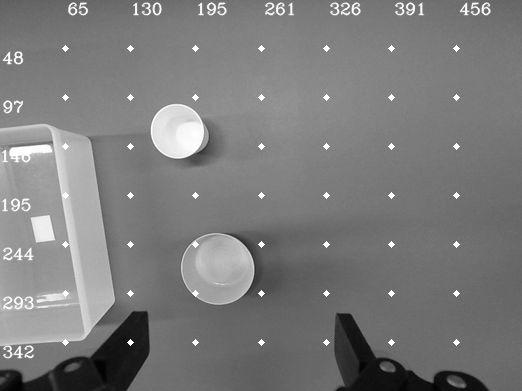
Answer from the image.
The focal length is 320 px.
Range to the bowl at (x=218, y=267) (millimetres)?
Depth: 557 mm.
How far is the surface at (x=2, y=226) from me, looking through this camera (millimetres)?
It's roughly 564 mm from the lens.
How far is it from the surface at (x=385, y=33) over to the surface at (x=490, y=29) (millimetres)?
I get 160 mm.
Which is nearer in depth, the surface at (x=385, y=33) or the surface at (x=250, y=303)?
The surface at (x=385, y=33), by the look of it.
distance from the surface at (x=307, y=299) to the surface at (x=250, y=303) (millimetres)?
Just about 103 mm.
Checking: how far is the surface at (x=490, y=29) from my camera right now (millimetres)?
Roughly 487 mm from the viewpoint.
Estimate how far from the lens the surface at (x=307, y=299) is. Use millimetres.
I'd estimate 565 mm.
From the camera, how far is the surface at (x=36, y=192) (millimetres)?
Maybe 553 mm.
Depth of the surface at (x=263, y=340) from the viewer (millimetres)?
I'd say 580 mm.
